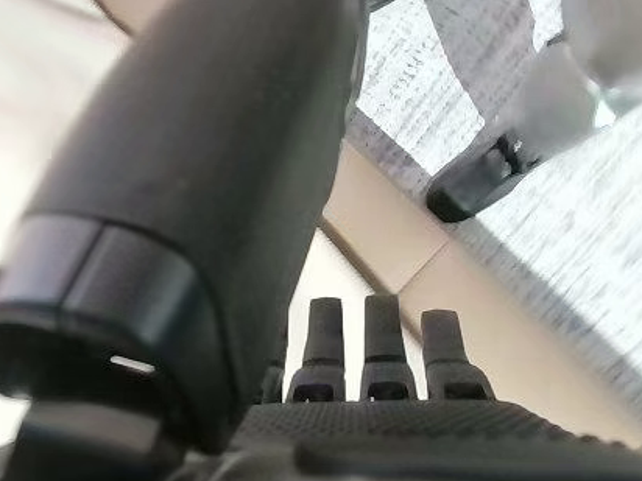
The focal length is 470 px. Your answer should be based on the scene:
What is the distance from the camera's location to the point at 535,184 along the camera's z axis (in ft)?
1.932

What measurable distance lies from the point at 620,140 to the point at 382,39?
31.8cm

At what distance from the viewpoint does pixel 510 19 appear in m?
0.606

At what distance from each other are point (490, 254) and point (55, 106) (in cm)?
49.8

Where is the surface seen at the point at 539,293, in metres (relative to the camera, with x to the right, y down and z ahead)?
(0.273, 0.067, 0.590)

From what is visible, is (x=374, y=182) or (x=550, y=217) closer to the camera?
(x=374, y=182)

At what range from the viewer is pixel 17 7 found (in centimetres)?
36.5

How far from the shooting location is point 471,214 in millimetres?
605

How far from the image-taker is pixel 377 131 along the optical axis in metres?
0.656

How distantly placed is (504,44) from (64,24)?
0.488m

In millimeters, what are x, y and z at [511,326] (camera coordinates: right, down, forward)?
(155, 70, 382)

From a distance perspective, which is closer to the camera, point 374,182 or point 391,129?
point 374,182

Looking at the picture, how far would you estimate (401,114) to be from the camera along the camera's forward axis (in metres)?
0.647

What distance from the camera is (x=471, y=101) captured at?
62.0 centimetres

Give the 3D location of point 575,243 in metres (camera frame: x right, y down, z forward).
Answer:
(0.307, 0.005, 0.577)

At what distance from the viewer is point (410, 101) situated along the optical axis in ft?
2.110

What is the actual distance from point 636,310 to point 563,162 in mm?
195

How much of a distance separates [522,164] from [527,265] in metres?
0.125

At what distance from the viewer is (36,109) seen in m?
0.307

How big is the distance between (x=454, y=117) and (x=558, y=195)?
0.161 meters

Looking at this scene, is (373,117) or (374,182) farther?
(373,117)
